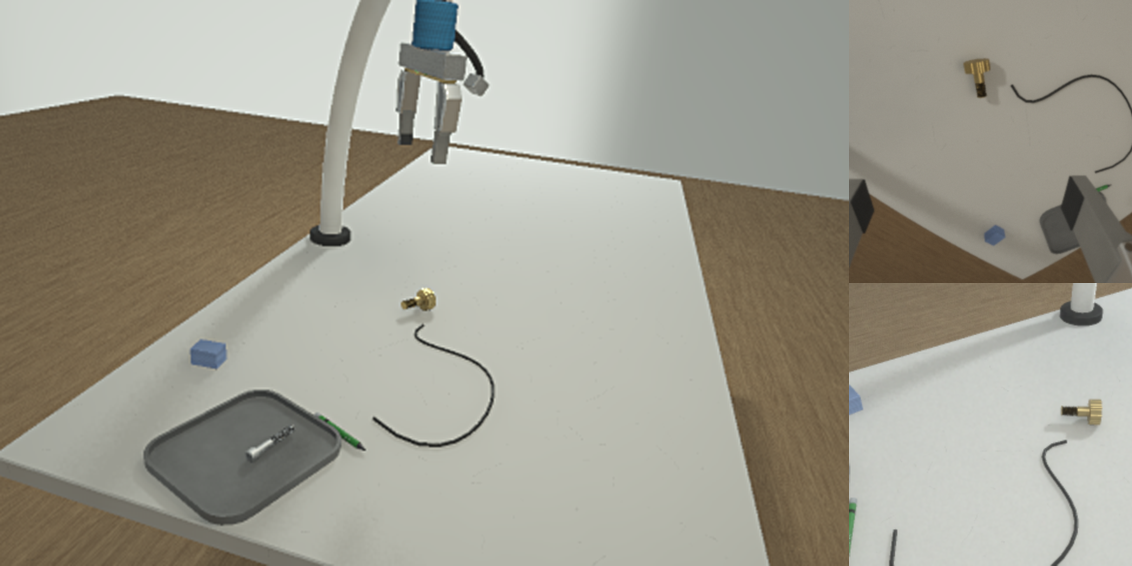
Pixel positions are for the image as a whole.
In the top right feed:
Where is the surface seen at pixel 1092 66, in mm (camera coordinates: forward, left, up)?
(372, -177, 132)

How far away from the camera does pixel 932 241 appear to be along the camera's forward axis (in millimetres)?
1526

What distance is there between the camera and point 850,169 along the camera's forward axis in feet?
1.373

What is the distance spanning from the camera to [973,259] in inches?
65.52

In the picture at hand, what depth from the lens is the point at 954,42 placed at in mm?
336

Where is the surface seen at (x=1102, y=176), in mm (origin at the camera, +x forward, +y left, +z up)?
(489, -253, -72)

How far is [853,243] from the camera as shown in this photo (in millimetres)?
91

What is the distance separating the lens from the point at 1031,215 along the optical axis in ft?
1.716

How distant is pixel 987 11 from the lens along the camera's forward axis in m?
0.319

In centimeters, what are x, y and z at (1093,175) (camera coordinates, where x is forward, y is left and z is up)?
(48.5, -22.8, -6.9)

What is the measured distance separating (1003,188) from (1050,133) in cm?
14.8

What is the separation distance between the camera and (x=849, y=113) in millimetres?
366

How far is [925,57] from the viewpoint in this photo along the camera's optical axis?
342 mm
